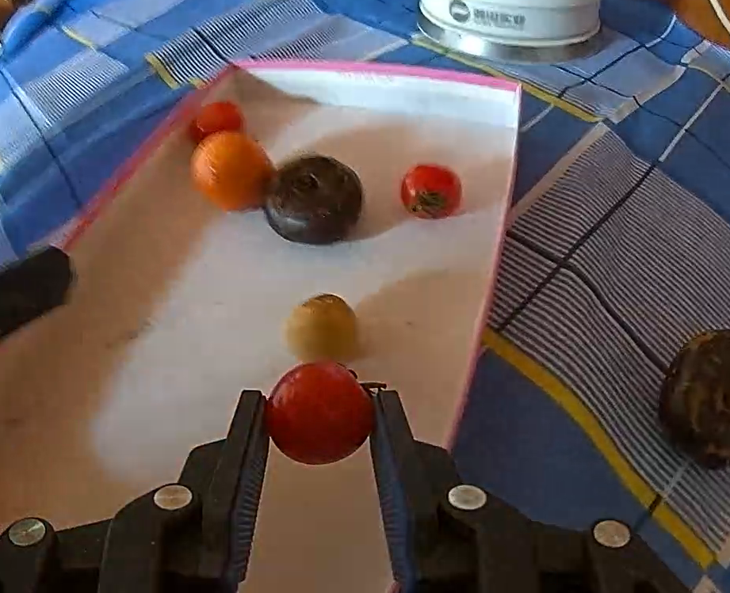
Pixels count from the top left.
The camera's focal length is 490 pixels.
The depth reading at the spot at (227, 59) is fourteen inches.
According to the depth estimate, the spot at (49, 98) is fifteen inches from the camera.
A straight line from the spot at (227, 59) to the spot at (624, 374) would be fourteen inches long.
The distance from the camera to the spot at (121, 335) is eight inches.
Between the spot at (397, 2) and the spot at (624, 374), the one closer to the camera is the spot at (624, 374).
